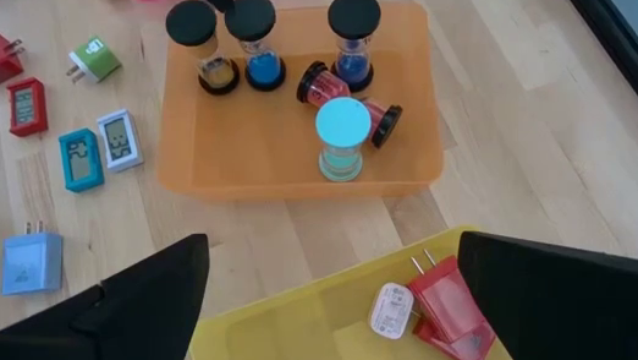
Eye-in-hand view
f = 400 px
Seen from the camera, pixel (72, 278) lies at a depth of 38.8 centimeters.
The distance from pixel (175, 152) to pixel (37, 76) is 22.7 centimeters.
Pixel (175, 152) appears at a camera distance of 39.1 centimeters.
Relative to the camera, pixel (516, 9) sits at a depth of 46.2 centimeters.
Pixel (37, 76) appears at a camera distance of 45.8 centimeters.
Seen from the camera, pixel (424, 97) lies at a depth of 38.8 centimeters.
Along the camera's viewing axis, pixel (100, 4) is 48.5 centimeters out.
